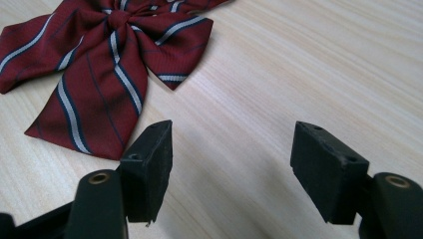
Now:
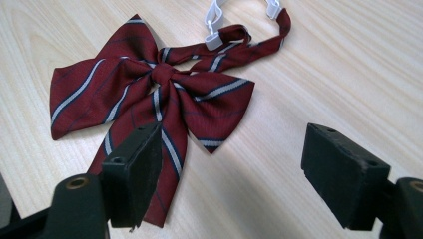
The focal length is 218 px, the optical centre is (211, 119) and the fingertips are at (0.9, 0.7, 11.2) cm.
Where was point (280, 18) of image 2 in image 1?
out of view
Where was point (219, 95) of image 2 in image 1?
[178, 31]
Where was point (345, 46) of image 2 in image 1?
out of view
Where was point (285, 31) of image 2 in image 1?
out of view
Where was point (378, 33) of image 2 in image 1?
out of view
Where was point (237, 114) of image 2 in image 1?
[198, 48]
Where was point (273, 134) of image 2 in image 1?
[236, 68]
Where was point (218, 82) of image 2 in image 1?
[176, 19]
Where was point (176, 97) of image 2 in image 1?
[133, 37]
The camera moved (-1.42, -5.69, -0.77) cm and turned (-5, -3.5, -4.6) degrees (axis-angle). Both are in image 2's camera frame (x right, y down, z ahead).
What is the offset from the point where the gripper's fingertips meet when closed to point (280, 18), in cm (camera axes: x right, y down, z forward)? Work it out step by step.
Same point in image 1: out of view, so can't triangulate
Depth ≈ 17.8 cm
Right of the camera ≈ 5.7 cm
Down from the camera ≈ -8.4 cm
Offset = (right, down, depth) - fingertips = (5.7, -8.4, 17.8) - (0.9, 0.7, 11.2) = (4.8, -9.1, 6.6) cm
Between the fingers? no
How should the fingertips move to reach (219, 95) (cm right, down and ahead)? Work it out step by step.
Same point in image 1: (178, 31)
Lens distortion: small
Without the rotation = (178, 31) rotated by (5, 3.5, 4.6) degrees = (199, 7)
Disparity in y = 7 - 95 = -88 px
Pixels from centre = 7 - 119 = -112 px
Depth = (focal length × move down - pixels from centre × move ahead) / disparity = (218 × (-5.69) - (-112) × (-0.77)) / (-88) = (-1240.42 - 86.24) / (-88) = -1326.66 / (-88) = 15.1 cm
Right of the camera = (x - centre x) × depth / focal length = (219 - 211) × 15.1 / 218 = 0.6 cm
Down from the camera = (y - centre y) × depth / focal length = (95 - 119) × 15.1 / 218 = -1.7 cm
Offset = (right, down, depth) - fingertips = (0.6, -1.7, 15.1) - (0.9, 0.7, 11.2) = (-0.3, -2.4, 3.9) cm
Between the fingers? no
